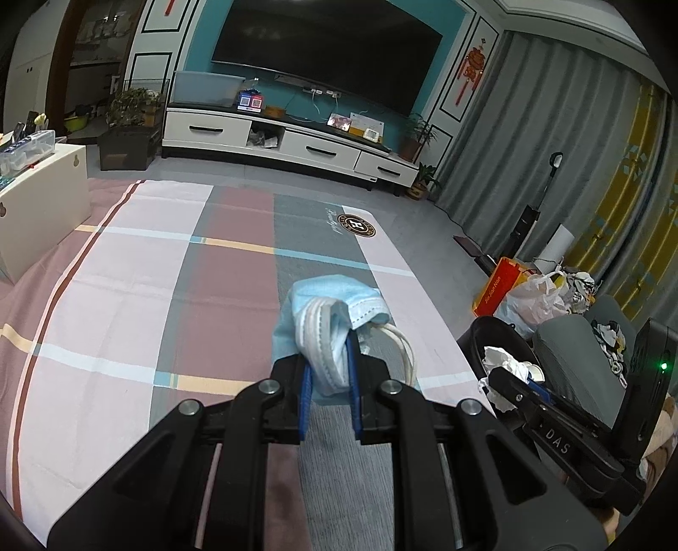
**Depth-wise, the spot at pixel (151, 402) or the spot at pixel (466, 288): which comes first?**
The spot at pixel (151, 402).

**how far between the spot at pixel (151, 402) and the spot at pixel (152, 225)
(in millimeters) A rough figure will do.**
259 millimeters.

**distance camera the spot at pixel (461, 189)
(in millimeters) A rough figure will do.**
2283 millimeters.

